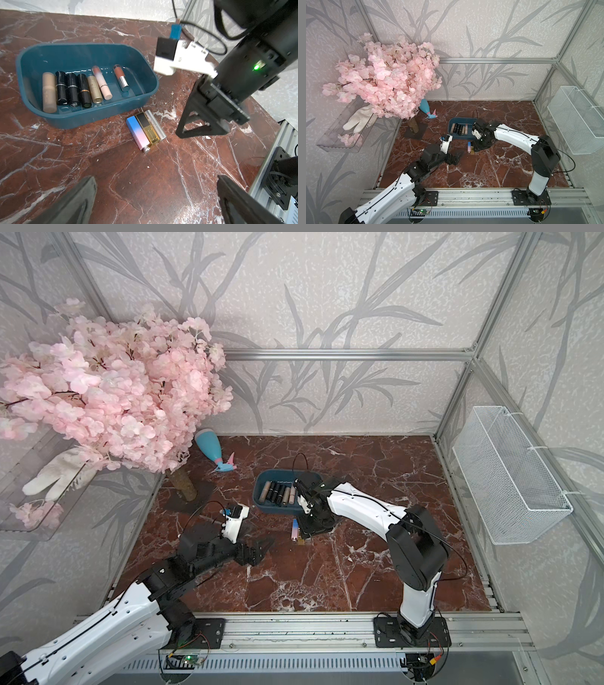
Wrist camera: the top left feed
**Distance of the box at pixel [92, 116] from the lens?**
235 millimeters

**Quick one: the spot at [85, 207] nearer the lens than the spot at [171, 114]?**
yes

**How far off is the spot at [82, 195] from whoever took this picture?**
83 millimeters

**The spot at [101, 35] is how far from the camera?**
435 millimeters

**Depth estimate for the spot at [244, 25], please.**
119 millimeters

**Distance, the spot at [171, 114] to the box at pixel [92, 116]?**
203 millimeters

